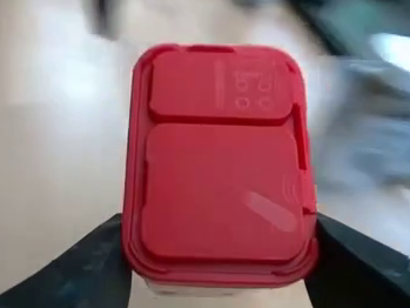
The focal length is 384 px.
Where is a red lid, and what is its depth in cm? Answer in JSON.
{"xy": [154, 267], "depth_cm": 8.4}
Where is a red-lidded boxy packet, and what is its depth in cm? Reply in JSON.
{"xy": [222, 159], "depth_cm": 8.9}
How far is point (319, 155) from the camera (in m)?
0.277
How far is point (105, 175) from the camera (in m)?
0.258
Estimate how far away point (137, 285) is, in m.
0.216
